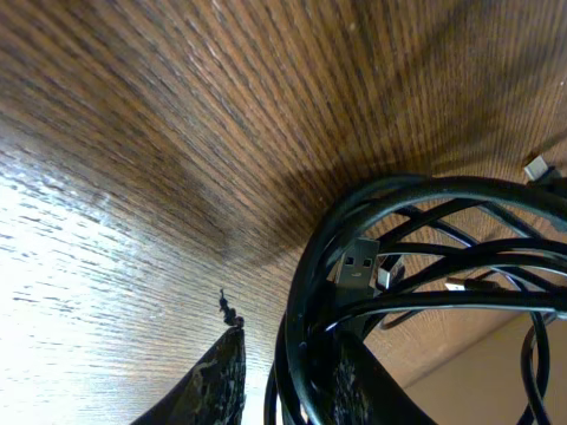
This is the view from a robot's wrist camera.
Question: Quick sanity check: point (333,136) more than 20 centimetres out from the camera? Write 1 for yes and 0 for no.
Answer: 0

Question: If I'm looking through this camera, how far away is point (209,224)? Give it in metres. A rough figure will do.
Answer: ~0.09 metres

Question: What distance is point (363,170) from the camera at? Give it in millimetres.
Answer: ~96 millimetres

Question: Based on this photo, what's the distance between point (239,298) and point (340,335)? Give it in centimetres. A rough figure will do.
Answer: ~4 centimetres

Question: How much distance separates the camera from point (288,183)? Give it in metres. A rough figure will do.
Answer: ~0.09 metres

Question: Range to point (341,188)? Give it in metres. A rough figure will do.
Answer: ~0.10 metres

